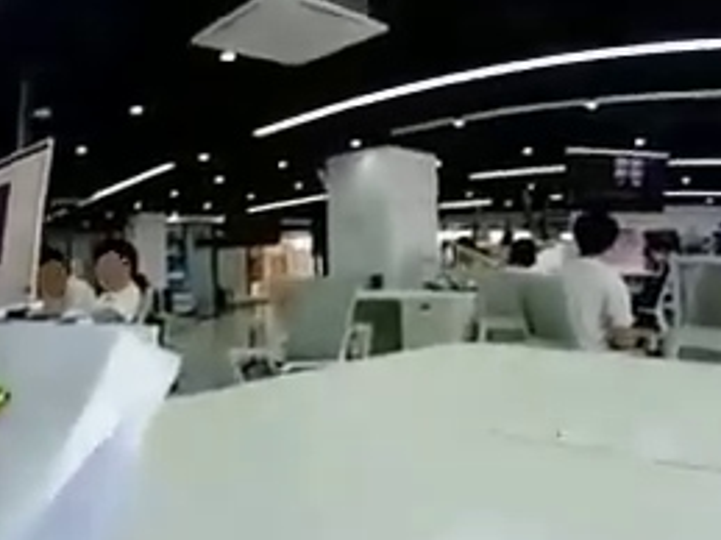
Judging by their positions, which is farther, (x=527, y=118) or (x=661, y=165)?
(x=527, y=118)

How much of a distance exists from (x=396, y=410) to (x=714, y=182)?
6004 millimetres

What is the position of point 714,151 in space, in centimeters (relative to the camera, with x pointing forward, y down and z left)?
(528.5, -140.3, -361.8)

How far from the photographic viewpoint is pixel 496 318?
11.057 feet

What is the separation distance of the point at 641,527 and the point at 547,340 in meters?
2.378

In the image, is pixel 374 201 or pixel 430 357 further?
pixel 374 201

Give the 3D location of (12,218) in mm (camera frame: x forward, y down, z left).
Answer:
(774, -100, 522)

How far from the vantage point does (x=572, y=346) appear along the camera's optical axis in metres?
2.406

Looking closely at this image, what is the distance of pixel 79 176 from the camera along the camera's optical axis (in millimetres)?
5481

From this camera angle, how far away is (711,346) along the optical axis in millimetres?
2020

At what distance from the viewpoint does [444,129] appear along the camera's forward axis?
19.719 ft

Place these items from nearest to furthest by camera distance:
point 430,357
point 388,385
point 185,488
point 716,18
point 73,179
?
point 185,488 < point 388,385 < point 430,357 < point 716,18 < point 73,179

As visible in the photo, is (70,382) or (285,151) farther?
(285,151)

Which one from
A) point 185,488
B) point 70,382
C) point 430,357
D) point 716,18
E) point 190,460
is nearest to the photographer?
point 70,382

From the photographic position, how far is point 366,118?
18.568 ft

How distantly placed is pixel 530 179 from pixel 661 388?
4967 millimetres

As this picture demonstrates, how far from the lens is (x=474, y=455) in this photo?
1.573ft

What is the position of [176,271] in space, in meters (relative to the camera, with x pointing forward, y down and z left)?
(5.316, -0.029, 1.713)

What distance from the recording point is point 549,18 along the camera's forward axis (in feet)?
12.656

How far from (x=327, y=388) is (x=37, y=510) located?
1.916 feet

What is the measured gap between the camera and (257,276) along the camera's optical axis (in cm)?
520.2

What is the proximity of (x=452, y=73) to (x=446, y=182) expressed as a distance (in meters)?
1.526

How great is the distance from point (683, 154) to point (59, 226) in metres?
6.405
